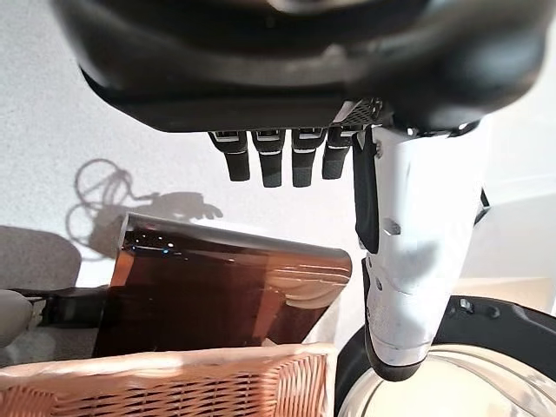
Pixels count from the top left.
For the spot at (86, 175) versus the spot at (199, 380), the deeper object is the spot at (86, 175).
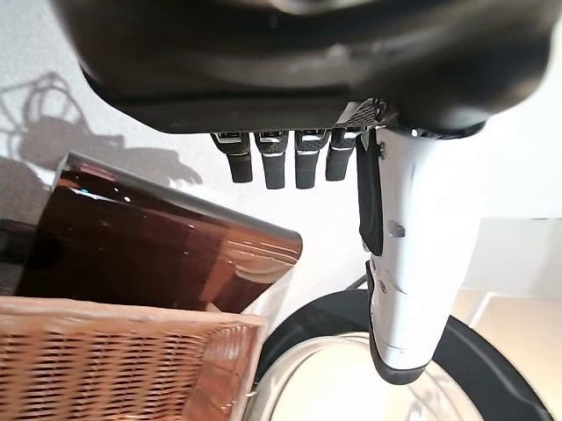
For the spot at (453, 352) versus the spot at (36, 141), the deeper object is the spot at (36, 141).
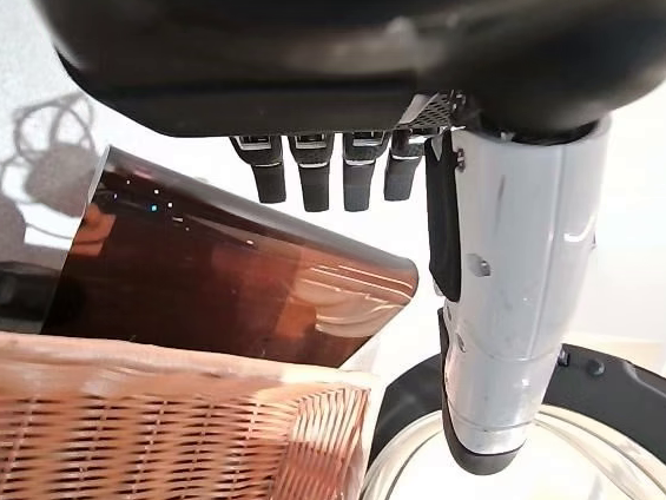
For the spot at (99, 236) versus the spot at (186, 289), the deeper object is the spot at (186, 289).
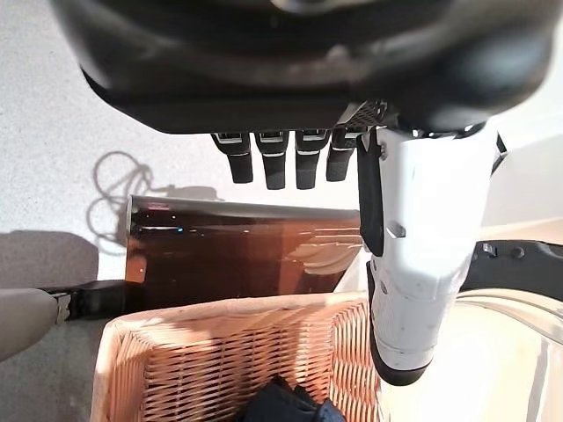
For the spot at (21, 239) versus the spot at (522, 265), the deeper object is the spot at (21, 239).
